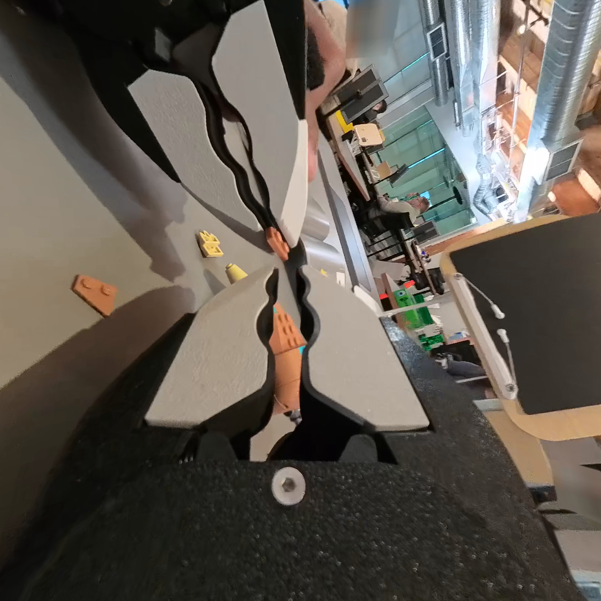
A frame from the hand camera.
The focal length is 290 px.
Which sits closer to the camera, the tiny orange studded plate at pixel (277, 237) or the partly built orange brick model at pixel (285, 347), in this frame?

tiny orange studded plate

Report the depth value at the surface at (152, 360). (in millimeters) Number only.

77

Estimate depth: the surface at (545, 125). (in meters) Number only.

3.320

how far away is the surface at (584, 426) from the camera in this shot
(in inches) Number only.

16.7

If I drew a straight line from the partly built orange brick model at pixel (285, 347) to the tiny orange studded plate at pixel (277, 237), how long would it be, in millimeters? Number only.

71

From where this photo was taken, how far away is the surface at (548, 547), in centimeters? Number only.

5.1

